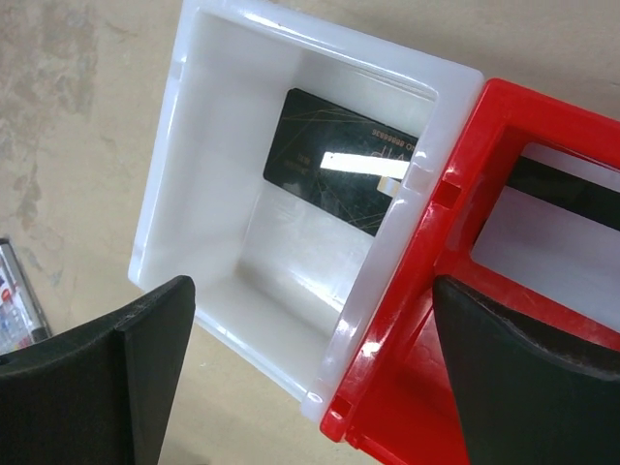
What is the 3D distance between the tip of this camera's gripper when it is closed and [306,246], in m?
0.10

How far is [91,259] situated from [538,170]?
343 mm

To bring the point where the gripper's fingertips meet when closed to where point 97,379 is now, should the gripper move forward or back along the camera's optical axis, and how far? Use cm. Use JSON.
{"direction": "back", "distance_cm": 6.6}

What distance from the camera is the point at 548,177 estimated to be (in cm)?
17.5

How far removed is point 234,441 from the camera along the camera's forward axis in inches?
12.24

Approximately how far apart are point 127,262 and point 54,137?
128 mm

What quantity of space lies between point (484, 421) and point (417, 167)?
0.08m

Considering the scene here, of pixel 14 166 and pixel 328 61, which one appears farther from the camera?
pixel 14 166

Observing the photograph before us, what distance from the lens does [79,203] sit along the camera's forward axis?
1.173ft

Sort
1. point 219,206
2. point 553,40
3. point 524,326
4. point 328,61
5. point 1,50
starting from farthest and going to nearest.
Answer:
1. point 1,50
2. point 219,206
3. point 328,61
4. point 553,40
5. point 524,326

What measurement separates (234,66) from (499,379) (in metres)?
0.18

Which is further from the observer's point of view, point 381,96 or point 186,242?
point 186,242

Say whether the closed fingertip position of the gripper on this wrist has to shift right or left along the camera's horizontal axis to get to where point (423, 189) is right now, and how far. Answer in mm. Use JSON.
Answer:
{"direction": "right", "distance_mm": 37}

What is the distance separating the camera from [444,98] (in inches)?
5.29

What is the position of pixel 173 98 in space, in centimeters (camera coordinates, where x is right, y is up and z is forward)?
(-6.2, 6.1, 19.4)

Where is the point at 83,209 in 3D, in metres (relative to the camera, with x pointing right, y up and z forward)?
(-0.190, 0.019, 0.355)

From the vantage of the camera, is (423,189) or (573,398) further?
(423,189)

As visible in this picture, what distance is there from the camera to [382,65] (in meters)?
0.14

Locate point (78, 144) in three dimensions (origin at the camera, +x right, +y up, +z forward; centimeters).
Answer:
(-18.7, 7.1, 34.3)

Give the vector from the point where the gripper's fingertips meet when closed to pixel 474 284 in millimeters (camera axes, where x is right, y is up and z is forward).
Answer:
(77, -7, 49)

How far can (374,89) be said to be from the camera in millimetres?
210

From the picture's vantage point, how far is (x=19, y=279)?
42.0 centimetres

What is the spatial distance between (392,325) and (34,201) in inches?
15.01

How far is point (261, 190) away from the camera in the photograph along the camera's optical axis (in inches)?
10.13

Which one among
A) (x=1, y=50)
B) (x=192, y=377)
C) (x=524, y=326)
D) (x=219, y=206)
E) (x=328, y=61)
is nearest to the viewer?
(x=524, y=326)

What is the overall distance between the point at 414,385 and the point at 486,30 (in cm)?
17.1

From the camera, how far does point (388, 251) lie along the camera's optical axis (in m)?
0.15
